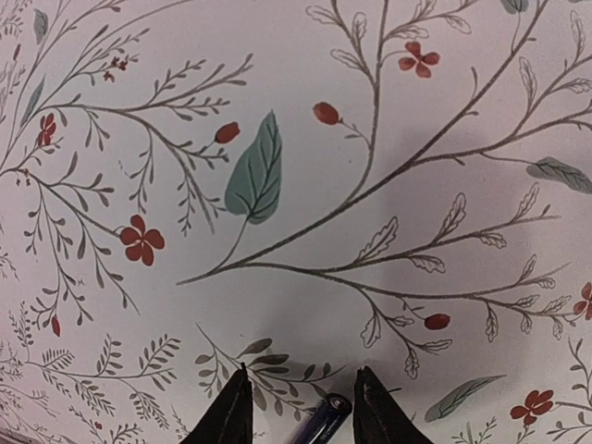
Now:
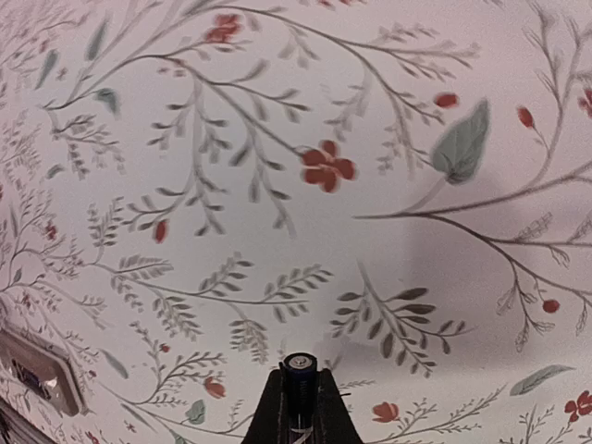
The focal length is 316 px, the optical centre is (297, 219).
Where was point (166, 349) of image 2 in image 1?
[100, 426]
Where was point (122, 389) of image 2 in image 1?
out of view
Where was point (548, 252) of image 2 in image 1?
[407, 263]
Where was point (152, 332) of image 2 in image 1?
[85, 413]
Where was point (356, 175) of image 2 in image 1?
[165, 242]
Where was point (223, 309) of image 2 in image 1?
[119, 385]
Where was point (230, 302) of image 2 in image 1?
[121, 379]
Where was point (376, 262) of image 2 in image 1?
[212, 322]
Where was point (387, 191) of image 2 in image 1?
[195, 250]
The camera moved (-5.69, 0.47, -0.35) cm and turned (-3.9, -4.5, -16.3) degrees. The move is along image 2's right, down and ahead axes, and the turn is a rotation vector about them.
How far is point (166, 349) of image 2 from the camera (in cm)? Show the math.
Same point in image 1: (100, 426)
Lens distortion: too large to triangulate
Estimated depth ≈ 14.1 cm
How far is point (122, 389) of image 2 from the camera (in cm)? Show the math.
Same point in image 1: out of view, so can't triangulate
Estimated depth ≈ 15.9 cm
